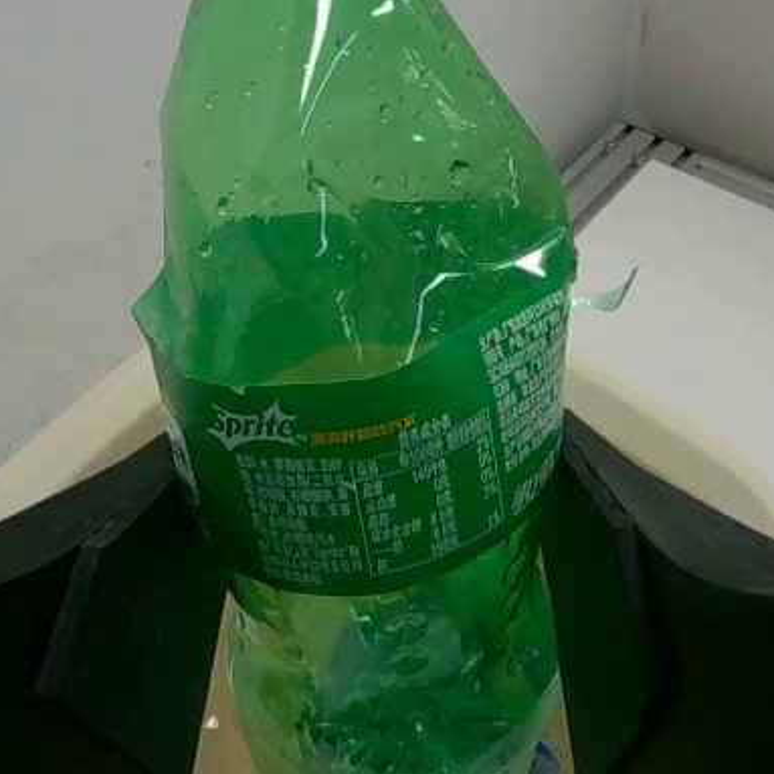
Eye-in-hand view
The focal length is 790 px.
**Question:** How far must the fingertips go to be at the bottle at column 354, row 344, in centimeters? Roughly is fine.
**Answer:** 6 centimetres.

